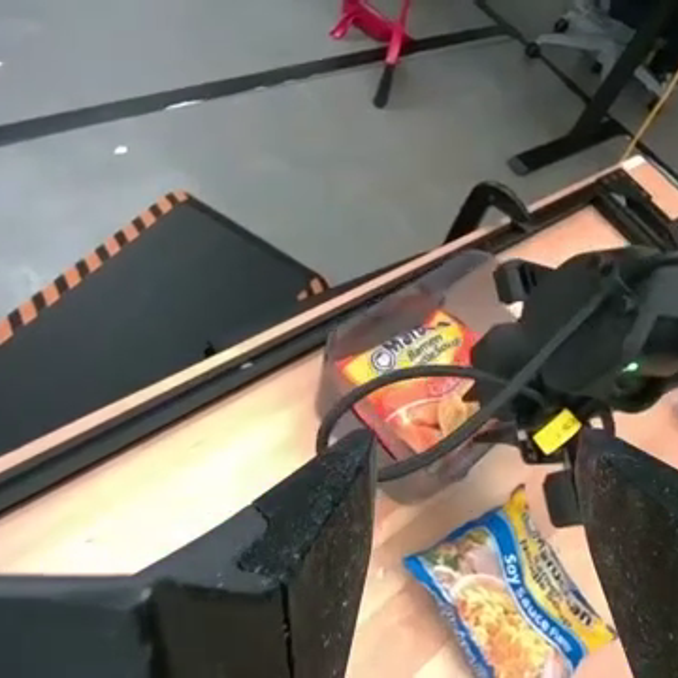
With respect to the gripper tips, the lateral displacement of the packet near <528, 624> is 0.064 metres to the right.
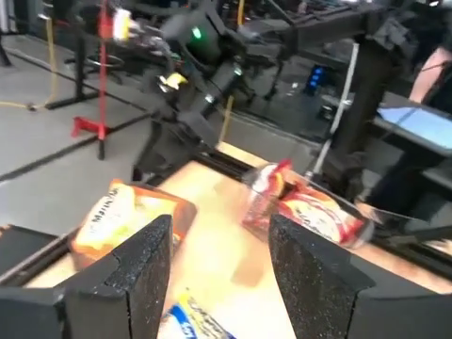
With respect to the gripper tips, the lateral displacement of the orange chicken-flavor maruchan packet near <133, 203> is 0.102 metres to the left.
